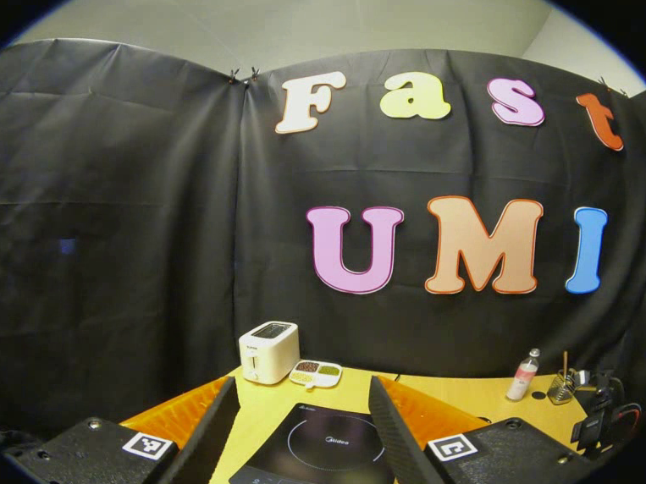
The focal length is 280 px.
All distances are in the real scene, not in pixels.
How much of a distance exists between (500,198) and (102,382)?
133.3cm

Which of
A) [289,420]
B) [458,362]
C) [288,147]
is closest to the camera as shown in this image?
[289,420]

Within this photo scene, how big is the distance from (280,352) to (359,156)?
28.32 inches

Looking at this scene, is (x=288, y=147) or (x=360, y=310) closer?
(x=360, y=310)

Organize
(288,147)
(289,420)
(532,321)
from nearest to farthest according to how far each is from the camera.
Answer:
(289,420)
(532,321)
(288,147)

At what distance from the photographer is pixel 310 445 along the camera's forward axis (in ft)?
1.236

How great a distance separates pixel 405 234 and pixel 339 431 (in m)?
0.602

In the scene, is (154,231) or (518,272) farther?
(154,231)

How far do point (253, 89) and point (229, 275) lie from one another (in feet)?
3.087

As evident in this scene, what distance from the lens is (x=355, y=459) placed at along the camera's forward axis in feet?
1.093

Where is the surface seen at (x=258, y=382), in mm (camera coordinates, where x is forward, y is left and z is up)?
(695, 189, -480)

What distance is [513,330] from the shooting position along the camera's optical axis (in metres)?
0.631

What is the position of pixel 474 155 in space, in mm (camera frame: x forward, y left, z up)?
(666, -443, 293)

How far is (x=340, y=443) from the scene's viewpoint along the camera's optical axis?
1.254 feet

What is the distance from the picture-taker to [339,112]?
0.842 m

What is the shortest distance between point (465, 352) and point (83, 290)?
1152mm

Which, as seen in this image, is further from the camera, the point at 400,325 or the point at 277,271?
the point at 277,271

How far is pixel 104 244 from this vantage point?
1.937 feet

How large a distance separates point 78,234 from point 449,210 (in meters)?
1.039

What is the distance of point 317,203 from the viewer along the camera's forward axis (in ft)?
2.844

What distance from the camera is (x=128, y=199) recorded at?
65.7 centimetres

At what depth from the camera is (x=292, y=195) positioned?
90.5 cm

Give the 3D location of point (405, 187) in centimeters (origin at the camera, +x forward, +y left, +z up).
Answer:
(75.3, -24.3, 18.3)
